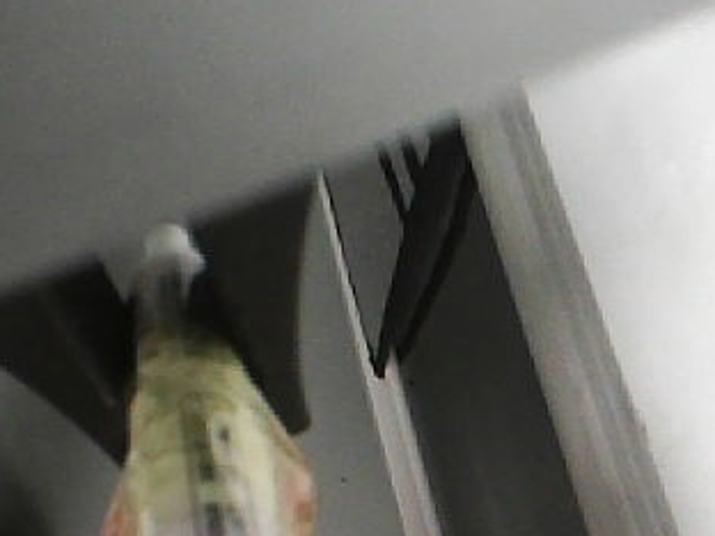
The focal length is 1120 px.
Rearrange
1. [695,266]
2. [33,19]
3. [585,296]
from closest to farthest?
[33,19]
[695,266]
[585,296]

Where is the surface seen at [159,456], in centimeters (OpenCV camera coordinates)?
(-2.1, 2.0, 11.7)

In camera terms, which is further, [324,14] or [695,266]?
[695,266]

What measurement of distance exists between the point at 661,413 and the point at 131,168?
0.223m

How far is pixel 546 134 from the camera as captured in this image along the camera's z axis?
0.998 feet

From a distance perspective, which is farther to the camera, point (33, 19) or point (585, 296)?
point (585, 296)

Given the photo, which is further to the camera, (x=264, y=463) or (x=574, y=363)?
(x=574, y=363)

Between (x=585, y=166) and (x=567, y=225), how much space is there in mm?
15

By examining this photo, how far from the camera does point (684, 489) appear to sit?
25.9cm

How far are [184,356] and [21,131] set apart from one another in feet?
0.254

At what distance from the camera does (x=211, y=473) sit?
0.113 metres

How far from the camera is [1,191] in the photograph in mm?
64

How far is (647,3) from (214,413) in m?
0.070

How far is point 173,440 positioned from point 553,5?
7.0 cm

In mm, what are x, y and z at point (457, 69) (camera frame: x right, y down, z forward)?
(6, -11, 67)

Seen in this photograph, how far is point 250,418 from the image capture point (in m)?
0.126

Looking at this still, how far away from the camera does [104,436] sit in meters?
0.141

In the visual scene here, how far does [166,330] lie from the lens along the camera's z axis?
0.136 m

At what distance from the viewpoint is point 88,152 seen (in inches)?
2.40

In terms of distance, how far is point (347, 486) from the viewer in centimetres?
110.4

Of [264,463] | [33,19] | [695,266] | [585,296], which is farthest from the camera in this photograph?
[585,296]

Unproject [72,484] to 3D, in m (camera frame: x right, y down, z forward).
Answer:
(-0.292, 0.222, 1.119)

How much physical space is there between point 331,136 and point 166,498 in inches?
2.29
